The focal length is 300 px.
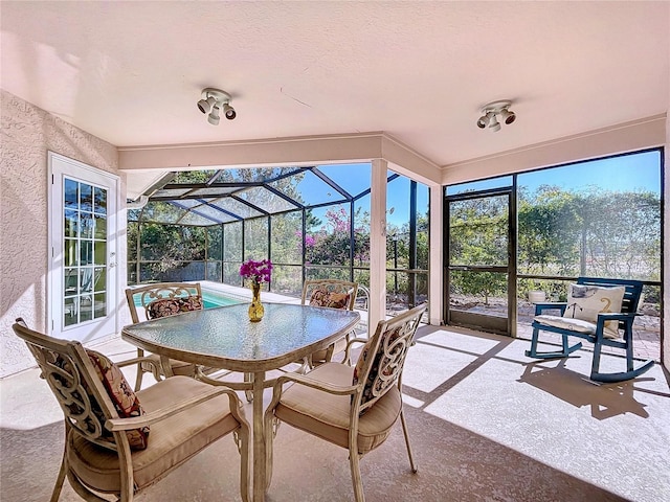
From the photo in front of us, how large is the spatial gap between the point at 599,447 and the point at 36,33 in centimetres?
412

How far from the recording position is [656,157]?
3043 mm

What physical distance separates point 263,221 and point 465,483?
6.41 metres

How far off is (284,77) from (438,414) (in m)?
2.66

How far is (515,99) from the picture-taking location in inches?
101

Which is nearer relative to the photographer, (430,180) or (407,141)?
(407,141)

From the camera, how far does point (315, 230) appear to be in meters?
5.96

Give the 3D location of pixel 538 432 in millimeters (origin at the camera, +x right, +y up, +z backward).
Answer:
(1282, -1144, -1914)

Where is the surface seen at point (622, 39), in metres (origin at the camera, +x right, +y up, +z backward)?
(1.72, 1.27, -1.82)

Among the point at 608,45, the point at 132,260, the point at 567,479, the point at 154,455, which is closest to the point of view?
the point at 154,455

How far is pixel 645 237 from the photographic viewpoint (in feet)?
10.1

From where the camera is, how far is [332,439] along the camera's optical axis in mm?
1281

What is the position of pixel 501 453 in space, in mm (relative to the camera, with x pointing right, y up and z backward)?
(945, -1146, -1720)

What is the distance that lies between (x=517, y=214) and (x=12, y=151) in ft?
17.7

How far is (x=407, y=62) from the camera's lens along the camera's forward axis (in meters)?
2.04

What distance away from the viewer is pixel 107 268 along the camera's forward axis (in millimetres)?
3732

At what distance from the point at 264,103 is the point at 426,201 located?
2938 mm

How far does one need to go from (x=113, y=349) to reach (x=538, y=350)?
15.5 ft

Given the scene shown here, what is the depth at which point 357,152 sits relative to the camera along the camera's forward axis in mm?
3299

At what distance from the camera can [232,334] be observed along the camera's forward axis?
1646 millimetres

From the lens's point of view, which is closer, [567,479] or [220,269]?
[567,479]

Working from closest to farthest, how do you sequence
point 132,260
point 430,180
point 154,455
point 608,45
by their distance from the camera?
1. point 154,455
2. point 608,45
3. point 430,180
4. point 132,260
